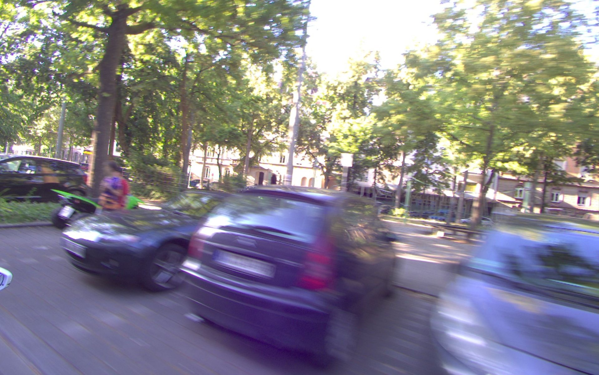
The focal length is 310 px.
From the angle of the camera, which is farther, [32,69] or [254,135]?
[254,135]

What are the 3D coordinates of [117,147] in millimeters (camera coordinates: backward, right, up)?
(-24303, -14490, 3645)

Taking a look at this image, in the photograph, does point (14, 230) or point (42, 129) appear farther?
point (42, 129)

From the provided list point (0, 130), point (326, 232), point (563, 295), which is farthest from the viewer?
point (0, 130)

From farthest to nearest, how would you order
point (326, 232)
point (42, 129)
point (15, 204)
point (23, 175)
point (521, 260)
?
point (42, 129), point (23, 175), point (15, 204), point (521, 260), point (326, 232)

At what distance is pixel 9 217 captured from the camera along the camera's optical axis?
21.9ft

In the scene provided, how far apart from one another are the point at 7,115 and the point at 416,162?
161 ft

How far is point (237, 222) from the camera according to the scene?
296cm

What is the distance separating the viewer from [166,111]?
2553 cm

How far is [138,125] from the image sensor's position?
79.4 ft

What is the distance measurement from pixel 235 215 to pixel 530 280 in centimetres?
317

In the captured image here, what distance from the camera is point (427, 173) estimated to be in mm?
38800

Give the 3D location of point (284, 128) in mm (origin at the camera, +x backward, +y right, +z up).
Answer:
(-32471, -1770, 6839)

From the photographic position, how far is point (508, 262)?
11.1ft

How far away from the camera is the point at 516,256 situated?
3480mm

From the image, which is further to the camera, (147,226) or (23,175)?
(23,175)

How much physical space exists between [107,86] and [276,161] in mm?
42708

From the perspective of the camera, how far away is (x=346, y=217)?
2.92 m

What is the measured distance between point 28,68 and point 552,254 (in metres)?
19.8

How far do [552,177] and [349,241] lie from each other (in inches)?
1634

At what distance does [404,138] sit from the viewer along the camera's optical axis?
1183 centimetres

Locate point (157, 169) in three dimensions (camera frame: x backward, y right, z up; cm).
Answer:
(-1533, -712, 124)

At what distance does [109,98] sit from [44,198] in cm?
336
